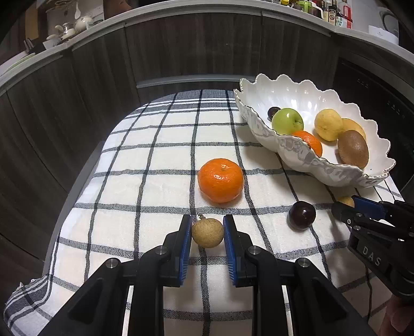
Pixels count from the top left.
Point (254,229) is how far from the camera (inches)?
5.9 inches
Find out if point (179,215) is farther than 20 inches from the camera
Nope
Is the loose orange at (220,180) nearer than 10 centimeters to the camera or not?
Nope
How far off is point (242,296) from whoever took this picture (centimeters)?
10.4 centimeters
